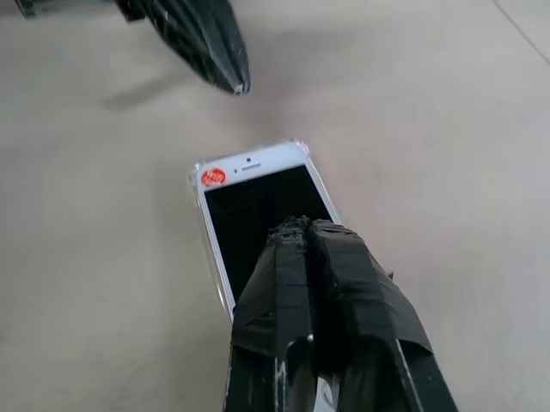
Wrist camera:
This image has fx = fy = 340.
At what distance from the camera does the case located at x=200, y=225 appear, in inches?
6 in

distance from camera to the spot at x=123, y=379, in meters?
0.13 m

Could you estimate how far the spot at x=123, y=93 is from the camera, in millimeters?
191 mm

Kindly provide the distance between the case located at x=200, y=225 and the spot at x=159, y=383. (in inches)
3 in

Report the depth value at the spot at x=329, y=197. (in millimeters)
166 mm

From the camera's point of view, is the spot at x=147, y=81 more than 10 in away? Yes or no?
no

